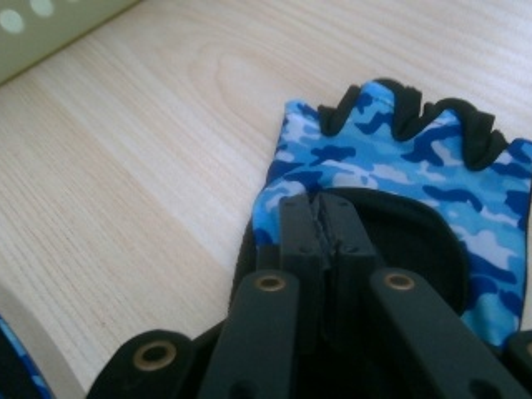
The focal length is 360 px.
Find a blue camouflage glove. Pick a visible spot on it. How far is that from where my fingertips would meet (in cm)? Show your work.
Where the fingertips would meet: pixel (307, 220), depth ≈ 11.2 cm
Blue camouflage glove: pixel (433, 158), depth ≈ 12.3 cm
Ahead = object depth - fingertip depth = 12.3 - 11.2 = 1.1 cm
Right of the fingertips ≈ 4.4 cm
Down from the fingertips ≈ -2.0 cm
Total distance = √(ahead² + right² + down²) = √(1.1² + 4.4² + (-2.0)²) = 5.0 cm
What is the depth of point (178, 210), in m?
0.131
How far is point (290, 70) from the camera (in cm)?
16.1
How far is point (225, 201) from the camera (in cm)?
13.2
